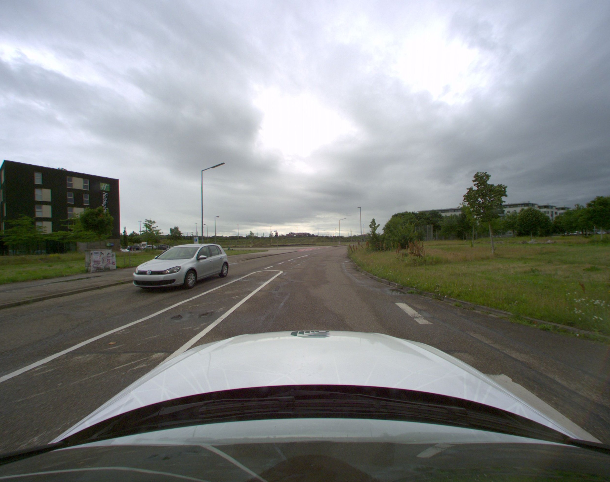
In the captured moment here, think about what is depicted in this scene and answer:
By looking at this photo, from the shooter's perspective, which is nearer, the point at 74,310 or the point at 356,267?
the point at 74,310

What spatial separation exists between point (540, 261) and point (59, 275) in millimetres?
21168

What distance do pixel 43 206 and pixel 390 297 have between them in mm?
63684

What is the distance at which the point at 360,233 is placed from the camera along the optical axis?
1854 inches

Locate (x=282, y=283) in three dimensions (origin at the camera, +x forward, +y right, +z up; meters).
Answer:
(8.20, -0.77, -1.46)

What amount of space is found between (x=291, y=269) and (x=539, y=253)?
16.9 m

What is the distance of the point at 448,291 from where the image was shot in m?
5.99

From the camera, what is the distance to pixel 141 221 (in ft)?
127

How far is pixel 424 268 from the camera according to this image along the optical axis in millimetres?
9984

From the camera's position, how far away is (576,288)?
527cm

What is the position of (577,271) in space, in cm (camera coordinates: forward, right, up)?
(790, 916, -100)

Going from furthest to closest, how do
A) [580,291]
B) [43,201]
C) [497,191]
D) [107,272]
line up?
[43,201]
[497,191]
[107,272]
[580,291]

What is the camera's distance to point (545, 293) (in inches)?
215

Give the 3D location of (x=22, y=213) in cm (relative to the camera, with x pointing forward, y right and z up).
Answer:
(4205, -4964, 480)

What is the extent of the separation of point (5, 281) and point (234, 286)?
28.9 feet

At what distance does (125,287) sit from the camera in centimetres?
788

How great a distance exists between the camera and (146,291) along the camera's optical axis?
7184mm

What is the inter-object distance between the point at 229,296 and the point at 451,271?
7954mm

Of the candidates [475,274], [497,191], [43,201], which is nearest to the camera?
[475,274]

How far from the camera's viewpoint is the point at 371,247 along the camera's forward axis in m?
24.4

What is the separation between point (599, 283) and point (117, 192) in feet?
227

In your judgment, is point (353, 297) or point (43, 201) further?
point (43, 201)

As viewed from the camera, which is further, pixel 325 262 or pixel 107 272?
pixel 325 262
